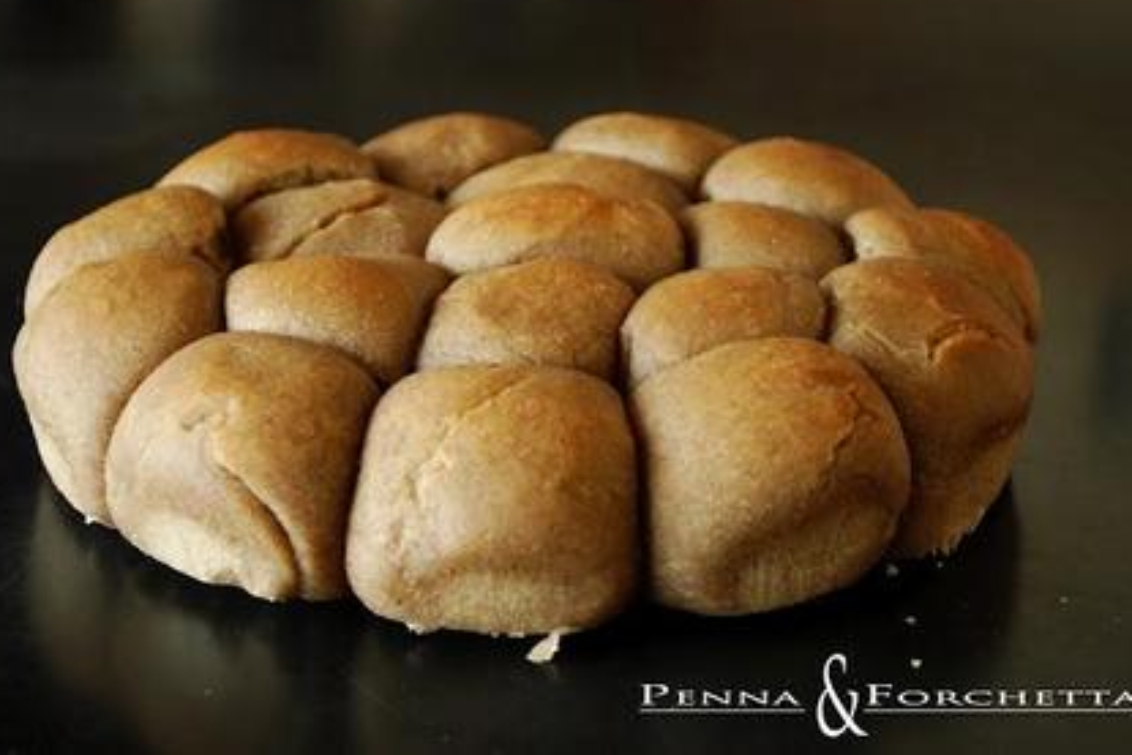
Q: Check the length of the round pull-apart bread @ <530, 366>. Tell me briefly.
A: Probably 24.1 centimeters.
Q: Give the 3D distance separating the round pull-apart bread @ <530, 366> and the bread roll @ <936, 385>. Tell me briefly.
A: Looks like 10.0 centimeters.
Q: What's the camera's distance to the bread roll @ <936, 385>? Tell me briefly.
A: Close to 71.6 centimeters.
Q: At what distance from the camera does the round pull-apart bread @ <530, 366> appear? Answer in a sentence.
A: I'd estimate 69.4 centimeters.
